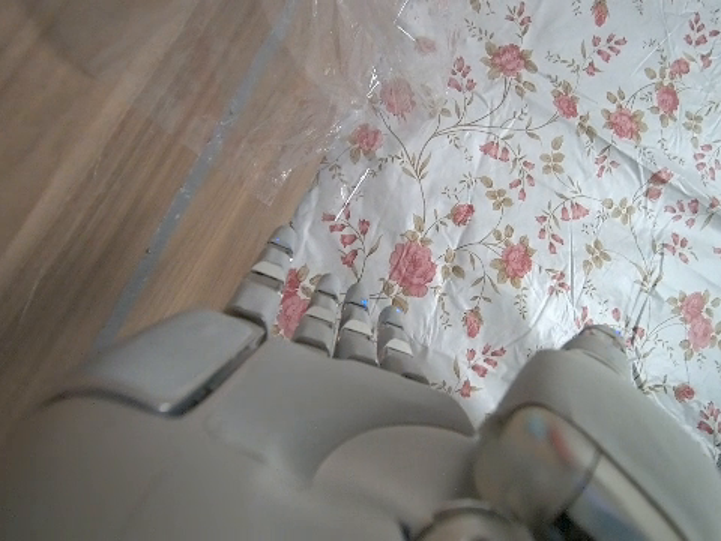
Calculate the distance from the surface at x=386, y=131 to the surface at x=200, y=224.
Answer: About 38.1 cm.
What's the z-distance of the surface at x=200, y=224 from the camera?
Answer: About 28.2 cm.
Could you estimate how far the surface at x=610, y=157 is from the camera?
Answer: About 58.1 cm.
